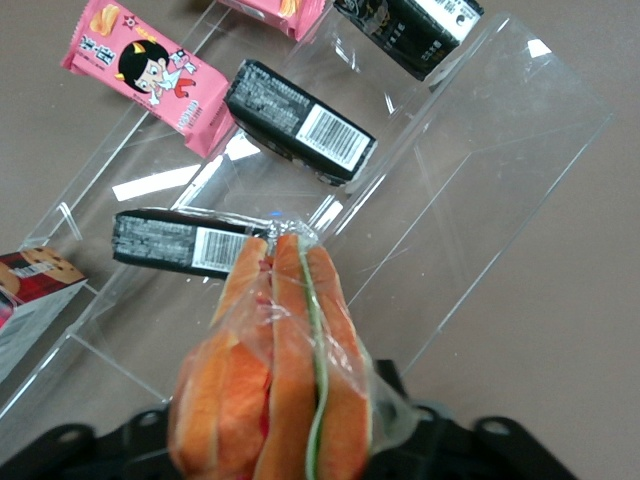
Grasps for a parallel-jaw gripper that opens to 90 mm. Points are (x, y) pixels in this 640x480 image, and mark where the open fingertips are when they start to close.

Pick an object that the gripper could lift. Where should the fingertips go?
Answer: [[276, 175], [324, 94]]

